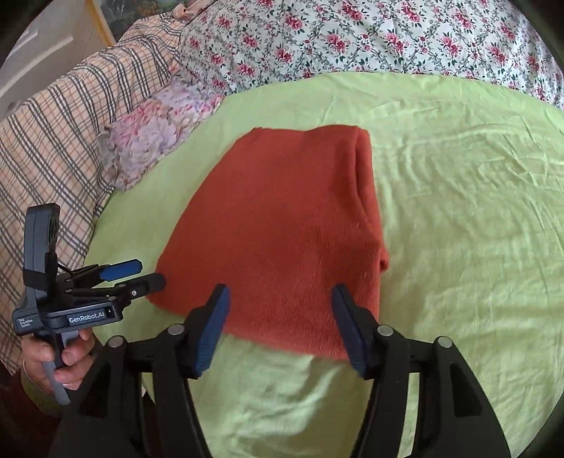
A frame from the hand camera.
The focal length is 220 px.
Prompt: Depth reading at the sweater at x=282, y=232?
[A] 19.4 cm
[B] 9.8 cm
Response: A

Prompt: Depth reading at the spot at x=231, y=391?
[A] 26.2 cm
[B] 14.6 cm
Response: B

Prompt: Depth reading at the spot at x=149, y=203?
[A] 21.5 cm
[B] 41.1 cm
Response: B

Prompt: Depth reading at the spot at x=421, y=202?
[A] 20.3 cm
[B] 32.7 cm
[C] 12.6 cm
[D] 52.8 cm
Response: A

Prompt: Depth reading at the spot at x=379, y=185?
[A] 24.6 cm
[B] 15.2 cm
Response: A

